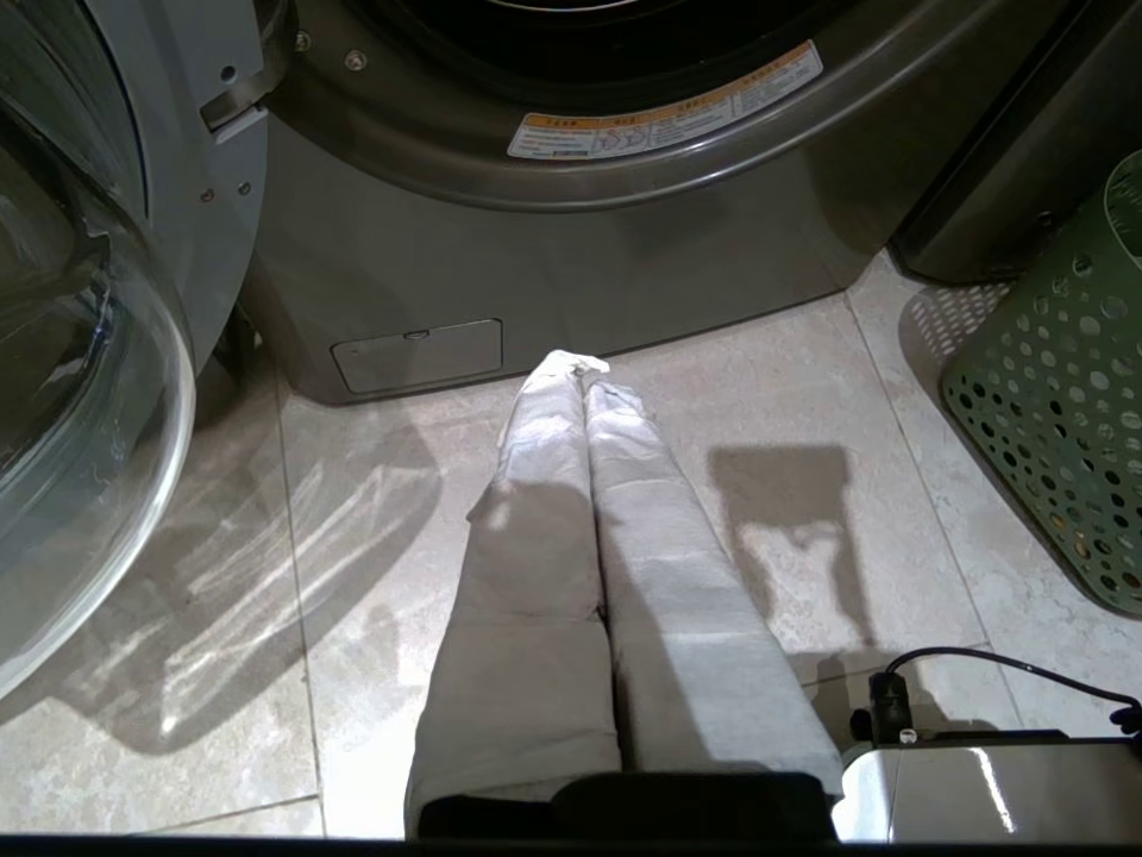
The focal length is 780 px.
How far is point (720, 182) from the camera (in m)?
0.60
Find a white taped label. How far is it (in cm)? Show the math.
Pixel: (553, 138)
Edges: (508, 153), (820, 72)
Span in the image = √((820 − 508)² + (153 − 72)²) = 322 px
Real span ≈ 23.7 cm
Distance = focal length × real span / span in the image = 780 × 23.7 / 322 = 57.4 cm
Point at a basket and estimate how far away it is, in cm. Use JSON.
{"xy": [1104, 388], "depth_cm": 62.4}
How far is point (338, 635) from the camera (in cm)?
74.9
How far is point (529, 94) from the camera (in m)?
0.52
